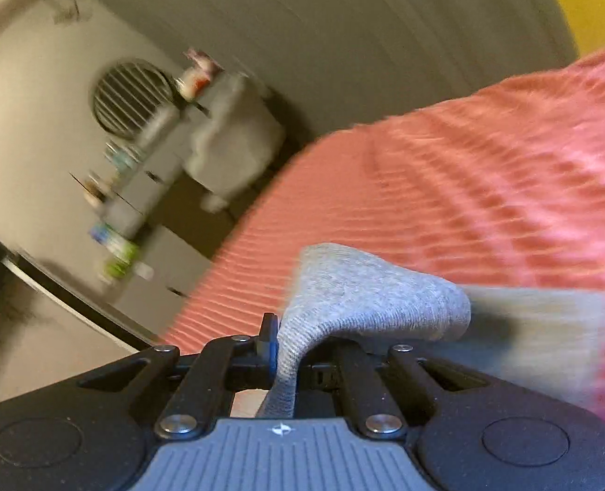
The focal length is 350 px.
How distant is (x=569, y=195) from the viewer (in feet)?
0.690

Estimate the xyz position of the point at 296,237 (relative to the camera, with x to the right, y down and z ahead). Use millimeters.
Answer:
(-7, -10, 439)

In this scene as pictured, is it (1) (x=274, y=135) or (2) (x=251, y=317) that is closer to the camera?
(2) (x=251, y=317)

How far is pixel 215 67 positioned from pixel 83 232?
1051 mm

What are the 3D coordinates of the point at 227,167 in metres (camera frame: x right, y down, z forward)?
(-0.281, -0.292, 1.277)

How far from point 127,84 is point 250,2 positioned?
35.34 inches

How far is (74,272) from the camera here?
1498 mm

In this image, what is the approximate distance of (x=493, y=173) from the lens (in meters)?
0.283

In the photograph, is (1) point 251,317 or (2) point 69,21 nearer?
(1) point 251,317

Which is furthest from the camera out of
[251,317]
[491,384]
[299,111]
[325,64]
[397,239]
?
[299,111]

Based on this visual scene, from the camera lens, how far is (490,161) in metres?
0.296

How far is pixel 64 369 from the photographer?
1496 mm

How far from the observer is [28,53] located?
126.7 centimetres

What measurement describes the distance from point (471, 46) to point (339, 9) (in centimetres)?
41.4

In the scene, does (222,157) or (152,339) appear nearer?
(222,157)

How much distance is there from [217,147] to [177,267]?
0.531 meters

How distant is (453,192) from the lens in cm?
30.3

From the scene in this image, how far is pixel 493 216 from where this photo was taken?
0.254 m

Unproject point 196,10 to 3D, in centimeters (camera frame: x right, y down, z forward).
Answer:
(-43.3, -99.8, 119.6)

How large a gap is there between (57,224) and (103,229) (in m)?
0.264

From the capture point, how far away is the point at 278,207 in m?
0.552

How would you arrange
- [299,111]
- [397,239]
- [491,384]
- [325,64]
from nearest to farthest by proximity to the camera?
[491,384] → [397,239] → [325,64] → [299,111]

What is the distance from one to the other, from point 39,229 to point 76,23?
117.9 centimetres
